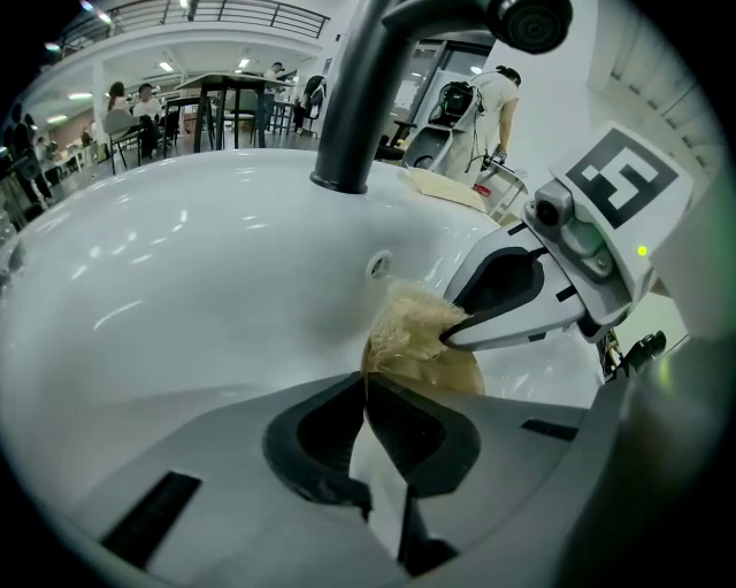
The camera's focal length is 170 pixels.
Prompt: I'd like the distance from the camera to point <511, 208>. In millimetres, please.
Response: about 1530 millimetres

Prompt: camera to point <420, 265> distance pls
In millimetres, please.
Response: about 149 millimetres

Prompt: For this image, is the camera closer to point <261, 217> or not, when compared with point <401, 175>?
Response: yes

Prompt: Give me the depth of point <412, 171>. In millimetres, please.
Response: about 193 millimetres

